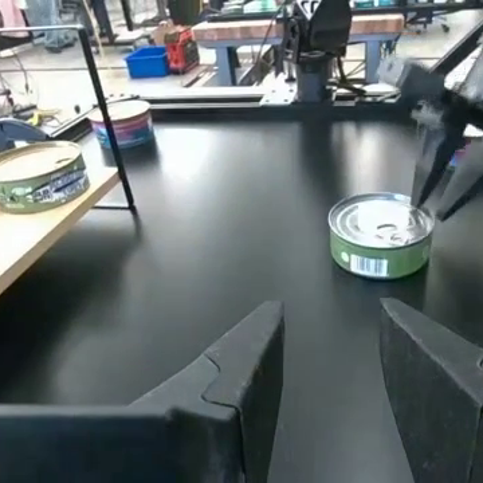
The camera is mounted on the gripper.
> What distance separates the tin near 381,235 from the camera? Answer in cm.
35.3 cm.
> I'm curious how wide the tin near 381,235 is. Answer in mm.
82 mm.
